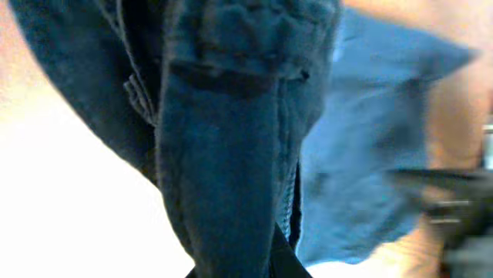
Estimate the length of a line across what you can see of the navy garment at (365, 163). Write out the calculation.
Actual size ≈ 33.9 cm
Edge pixels: (335, 261), (408, 29)
Size in the image = √((408 − 335)² + (261 − 29)²) = 243 px
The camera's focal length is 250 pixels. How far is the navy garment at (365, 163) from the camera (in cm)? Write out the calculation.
Distance from the camera = focal length × actual size / size in the image = 250 × 33.9 / 243 = 34.9 cm
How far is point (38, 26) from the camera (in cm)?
17.4
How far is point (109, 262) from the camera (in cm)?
22.2
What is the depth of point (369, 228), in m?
0.362
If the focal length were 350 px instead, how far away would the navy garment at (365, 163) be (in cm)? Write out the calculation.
Distance from the camera = focal length × actual size / size in the image = 350 × 33.9 / 243 = 48.8 cm
